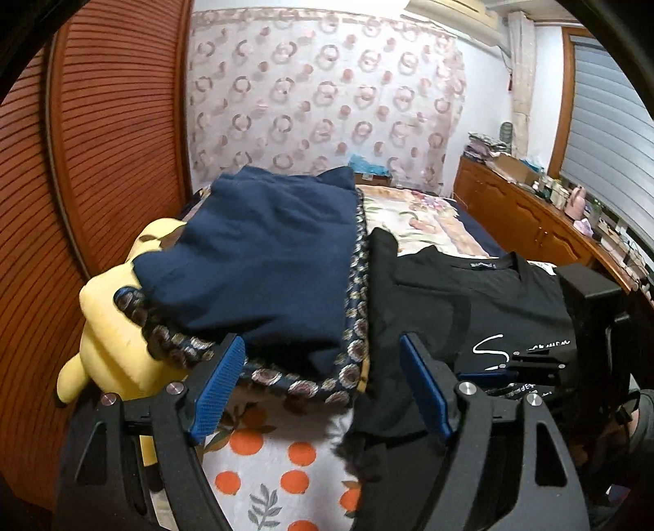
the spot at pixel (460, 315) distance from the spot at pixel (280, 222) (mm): 216
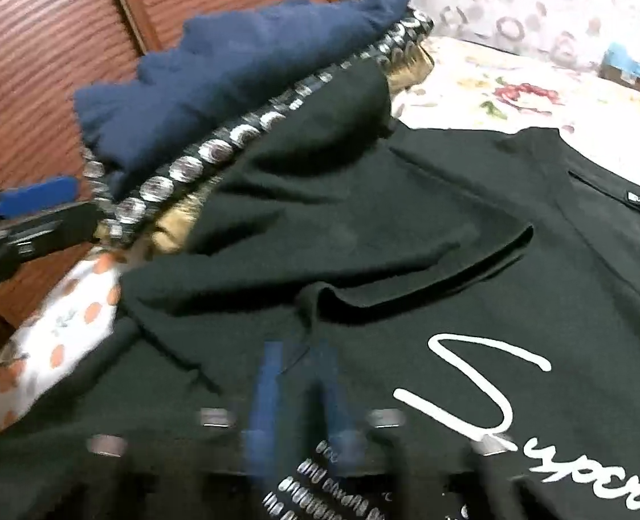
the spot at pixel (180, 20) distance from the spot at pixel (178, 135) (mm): 687
